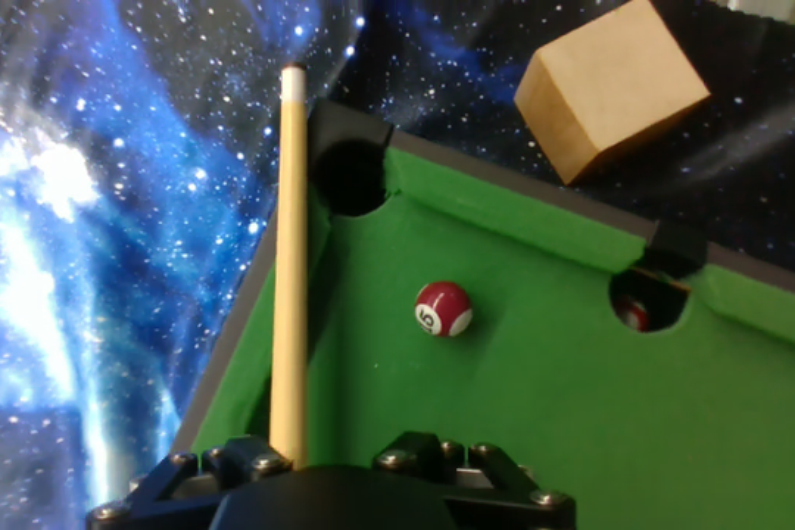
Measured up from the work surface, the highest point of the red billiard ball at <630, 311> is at 4 cm.
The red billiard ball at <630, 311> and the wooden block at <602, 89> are 10 cm apart.
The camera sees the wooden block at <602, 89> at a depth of 31 cm.
